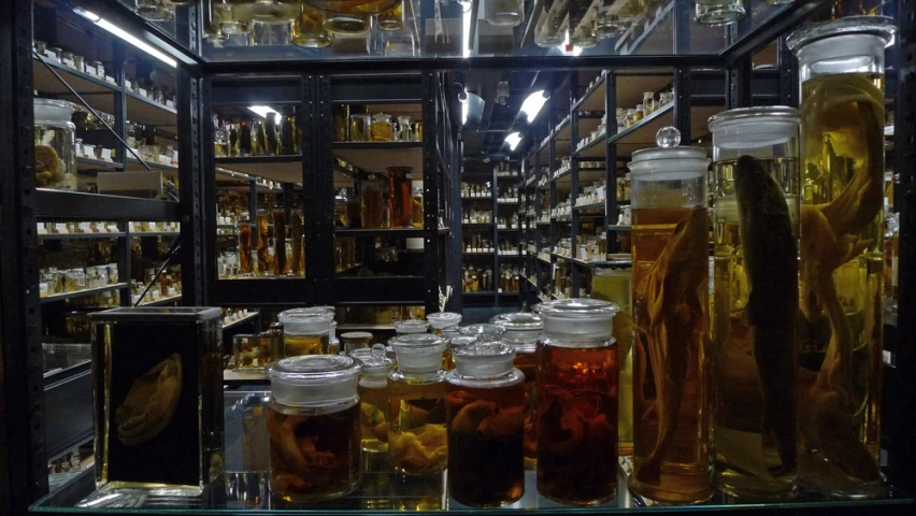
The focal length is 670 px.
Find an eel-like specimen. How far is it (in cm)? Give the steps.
Position in the image: (771, 300)
Opposite edges: (756, 160), (786, 472)
Apparent size = sqrt((786 - 756)**2 + (472 - 160)**2) = 313 px
Actual size ~ 32.3 cm
Distance = focal length * actual size / apparent size = 670 * 32.3 / 313 = 69.1 cm
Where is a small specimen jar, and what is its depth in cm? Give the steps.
Position in the image: (576, 402)
Opposite edges: (576, 299), (576, 503)
Apparent size = 503 - 299 = 204 px
Actual size ~ 21.8 cm
Distance = focal length * actual size / apparent size = 670 * 21.8 / 204 = 71.6 cm
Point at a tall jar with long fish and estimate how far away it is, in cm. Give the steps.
Position in the image: (842, 252)
Opposite edges: (839, 493), (842, 19)
Apparent size = sqrt((842 - 839)**2 + (493 - 19)**2) = 474 px
Actual size ~ 49.9 cm
Distance = focal length * actual size / apparent size = 670 * 49.9 / 474 = 70.5 cm
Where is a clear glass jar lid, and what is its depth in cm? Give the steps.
Position in the image: (843, 29)
Opposite edges: (786, 38), (895, 23)
Apparent size = sqrt((895 - 786)**2 + (38 - 23)**2) = 110 px
Actual size ~ 11.4 cm
Distance = focal length * actual size / apparent size = 670 * 11.4 / 110 = 69.4 cm
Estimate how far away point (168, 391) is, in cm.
77.9
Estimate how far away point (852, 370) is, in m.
0.703
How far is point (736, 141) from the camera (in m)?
0.721
